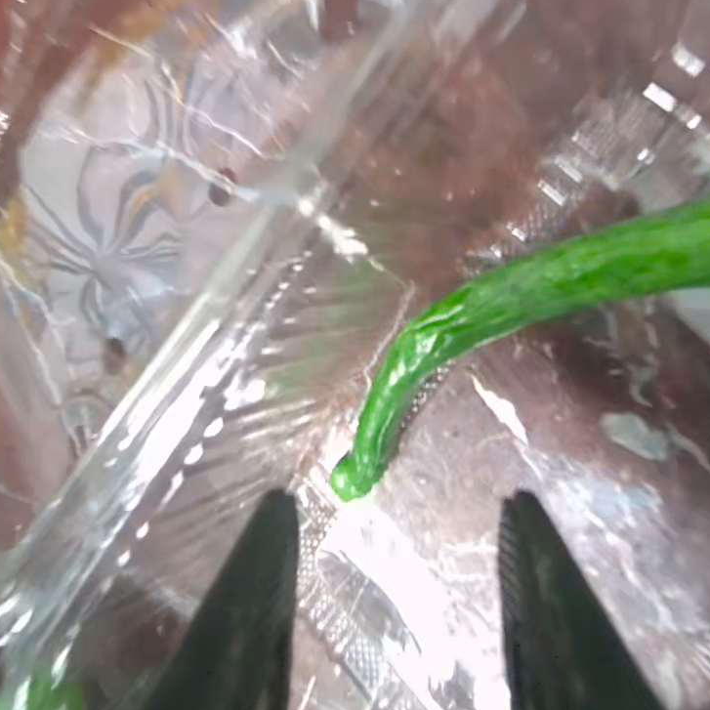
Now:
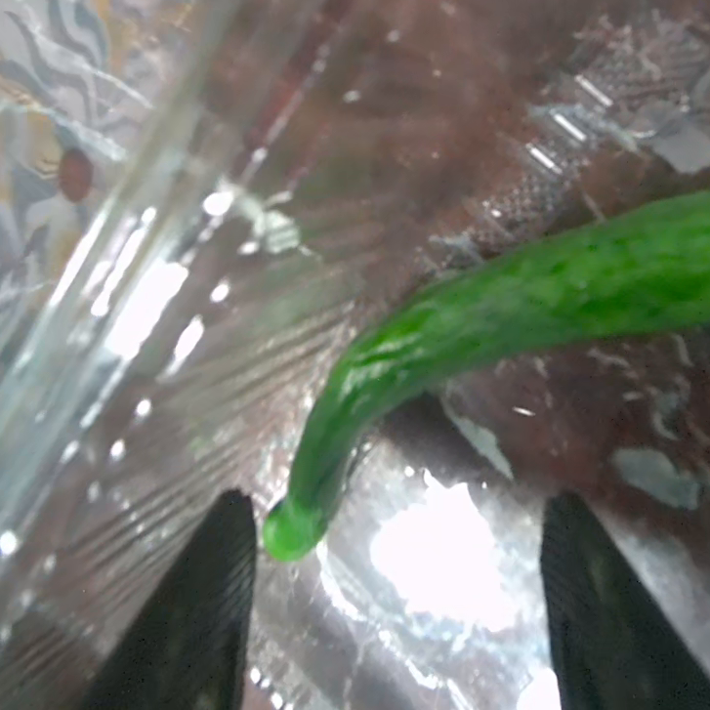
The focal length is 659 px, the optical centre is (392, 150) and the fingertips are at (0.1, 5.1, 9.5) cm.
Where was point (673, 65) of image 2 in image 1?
[641, 130]
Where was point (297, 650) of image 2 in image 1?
[346, 597]
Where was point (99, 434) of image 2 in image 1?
[203, 412]
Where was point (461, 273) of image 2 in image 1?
[490, 271]
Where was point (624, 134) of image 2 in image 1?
[608, 177]
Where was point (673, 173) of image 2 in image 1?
[642, 206]
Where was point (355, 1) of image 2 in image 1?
[421, 84]
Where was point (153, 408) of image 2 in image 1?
[247, 388]
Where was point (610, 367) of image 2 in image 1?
[599, 350]
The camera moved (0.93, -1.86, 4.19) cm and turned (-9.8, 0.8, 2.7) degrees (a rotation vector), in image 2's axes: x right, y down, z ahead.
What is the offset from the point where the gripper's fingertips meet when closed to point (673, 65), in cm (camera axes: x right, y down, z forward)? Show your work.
In image 1: (641, 130)
Lens distortion: small
With the camera's turn undone = (641, 130) rotated by (9.8, -0.8, -2.7) degrees = (632, 4)
Shift in y = 4 - 65 = -61 px
Pixels from centre = 4 - 150 = -146 px
Depth = (focal length · move down - pixels from centre · move ahead) / shift = (659 · (-1.86) - (-146) · 4.19) / (-61) = (-1225.74 - (-611.74)) / (-61) = -614 / (-61) = 10.1 cm
Right of the camera = (x - centre x) · depth / focal length = (673 - 392) · 10.1 / 659 = 4.3 cm
Down from the camera = (y - centre y) · depth / focal length = (65 - 150) · 10.1 / 659 = -1.3 cm
From the fingertips = (right, down, depth) - fingertips = (4.3, -1.3, 10.1) - (0.1, 5.1, 9.5) = (4.2, -6.4, 0.6) cm
Is that point where the fingertips would close? no
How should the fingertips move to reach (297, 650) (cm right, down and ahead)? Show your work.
In image 1: (346, 597)
Lens distortion: small
With the camera's turn undone = (346, 597) rotated by (9.8, -0.8, -2.7) degrees = (358, 450)
Shift in y = 450 - 650 = -200 px
Pixels from centre = 450 - 150 = 300 px
Depth = (focal length · move down - pixels from centre · move ahead) / shift = (659 · (-1.86) - 300 · 4.19) / (-200) = (-1225.74 - 1257) / (-200) = -2482.74 / (-200) = 12.4 cm
Right of the camera ≈ -1.8 cm
Down from the camera ≈ 8.8 cm
From the fingertips = (right, down, depth) - fingertips = (-1.8, 8.8, 12.4) - (0.1, 5.1, 9.5) = (-1.9, 3.7, 2.9) cm
Is that point where the fingertips would close? no
